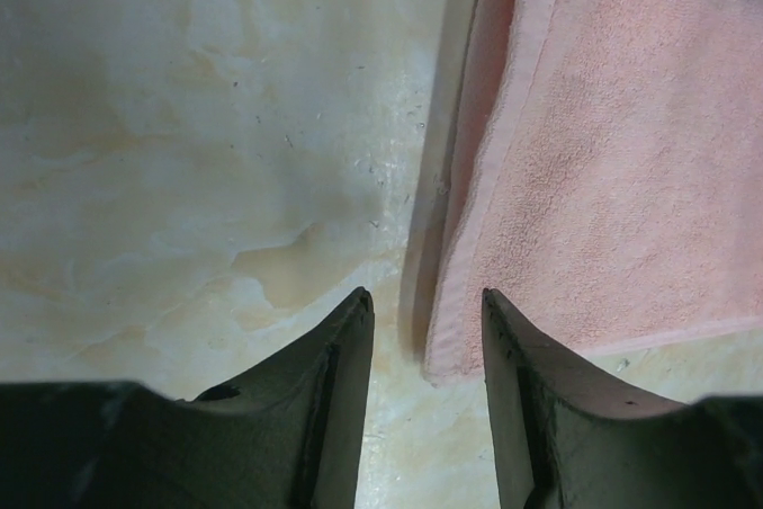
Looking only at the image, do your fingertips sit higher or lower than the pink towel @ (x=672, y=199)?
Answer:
Lower.
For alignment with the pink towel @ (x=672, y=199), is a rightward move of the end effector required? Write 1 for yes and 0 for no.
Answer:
1
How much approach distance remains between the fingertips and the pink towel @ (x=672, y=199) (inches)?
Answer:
3.4 inches.
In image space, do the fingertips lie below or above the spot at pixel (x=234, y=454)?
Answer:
Above.
